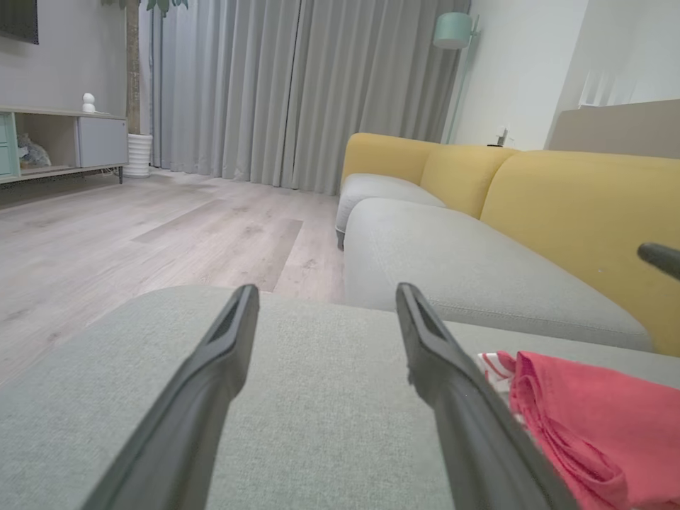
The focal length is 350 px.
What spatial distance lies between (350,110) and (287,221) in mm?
1771

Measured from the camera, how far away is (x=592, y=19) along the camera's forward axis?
1.62 metres

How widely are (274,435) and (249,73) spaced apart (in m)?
3.85

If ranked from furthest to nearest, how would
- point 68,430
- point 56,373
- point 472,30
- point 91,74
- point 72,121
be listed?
point 472,30 → point 91,74 → point 72,121 → point 56,373 → point 68,430

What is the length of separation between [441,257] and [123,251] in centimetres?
132.2

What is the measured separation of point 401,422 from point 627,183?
97.7 cm

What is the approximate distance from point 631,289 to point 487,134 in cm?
201.6

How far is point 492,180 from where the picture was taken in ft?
5.38

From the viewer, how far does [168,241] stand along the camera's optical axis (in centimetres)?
163.9

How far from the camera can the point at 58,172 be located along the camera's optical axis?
2.00 meters

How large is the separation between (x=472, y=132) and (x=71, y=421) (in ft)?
10.19

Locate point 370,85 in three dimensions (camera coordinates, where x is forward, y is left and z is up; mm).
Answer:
(3525, -297, 1698)

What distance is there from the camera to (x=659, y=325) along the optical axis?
707mm

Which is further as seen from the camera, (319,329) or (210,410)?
(319,329)

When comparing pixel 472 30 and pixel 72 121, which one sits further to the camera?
pixel 472 30

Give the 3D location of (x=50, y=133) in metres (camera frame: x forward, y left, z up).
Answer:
(2.086, 1.832, 0.774)

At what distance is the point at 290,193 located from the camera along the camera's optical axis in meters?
3.52

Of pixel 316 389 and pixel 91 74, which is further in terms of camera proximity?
pixel 91 74

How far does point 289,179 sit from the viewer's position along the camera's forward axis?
377.3 centimetres

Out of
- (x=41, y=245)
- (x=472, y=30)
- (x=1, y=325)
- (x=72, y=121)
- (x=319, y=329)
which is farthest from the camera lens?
(x=472, y=30)

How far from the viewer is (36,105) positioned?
2104 millimetres

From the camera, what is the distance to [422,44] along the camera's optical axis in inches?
135.21

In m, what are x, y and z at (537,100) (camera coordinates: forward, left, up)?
(1.932, -1.080, 0.847)
